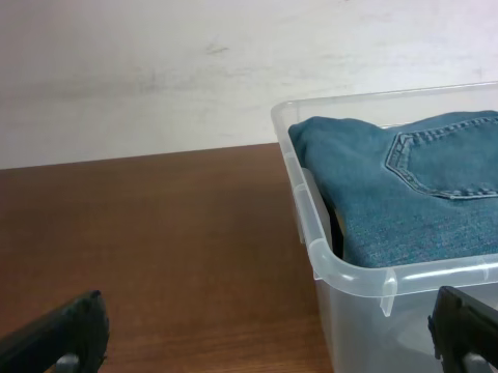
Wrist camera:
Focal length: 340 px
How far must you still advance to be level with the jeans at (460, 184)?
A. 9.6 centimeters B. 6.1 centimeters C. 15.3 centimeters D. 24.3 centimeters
C
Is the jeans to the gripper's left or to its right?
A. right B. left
A
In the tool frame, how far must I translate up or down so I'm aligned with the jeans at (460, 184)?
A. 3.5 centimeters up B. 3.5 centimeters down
B
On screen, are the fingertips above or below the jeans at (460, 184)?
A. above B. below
B
